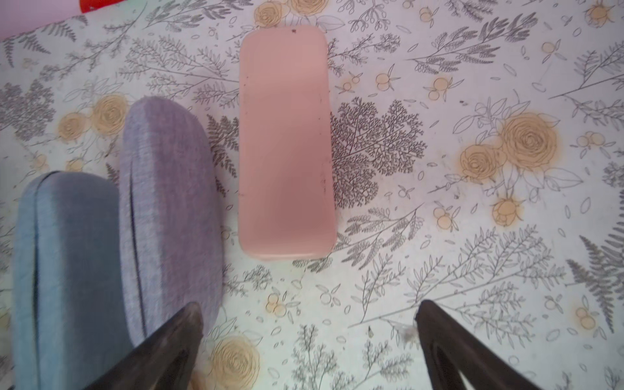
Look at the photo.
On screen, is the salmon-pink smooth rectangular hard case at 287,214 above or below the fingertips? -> above
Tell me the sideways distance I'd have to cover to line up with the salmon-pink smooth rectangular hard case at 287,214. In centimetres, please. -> left: 1.6 centimetres
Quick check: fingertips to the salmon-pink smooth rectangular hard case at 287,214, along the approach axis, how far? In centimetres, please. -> about 6.6 centimetres
